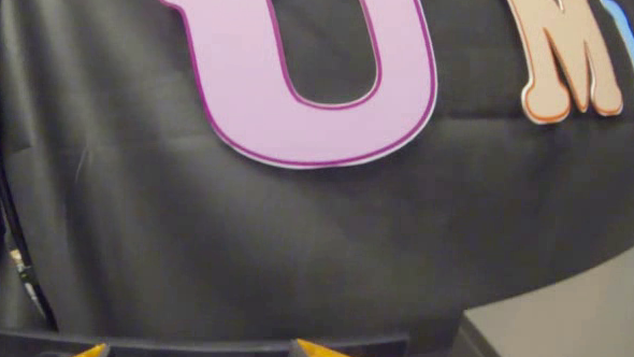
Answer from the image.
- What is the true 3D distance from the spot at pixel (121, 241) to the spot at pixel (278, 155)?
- approximately 215 mm
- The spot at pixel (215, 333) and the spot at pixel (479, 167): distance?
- approximately 385 mm
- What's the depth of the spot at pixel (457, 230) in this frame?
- approximately 389 mm
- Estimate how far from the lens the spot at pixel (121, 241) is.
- approximately 355 mm
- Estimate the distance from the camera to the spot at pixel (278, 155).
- approximately 368 mm
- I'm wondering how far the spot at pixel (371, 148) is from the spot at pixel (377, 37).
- approximately 137 mm
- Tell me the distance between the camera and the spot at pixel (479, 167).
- approximately 382 mm
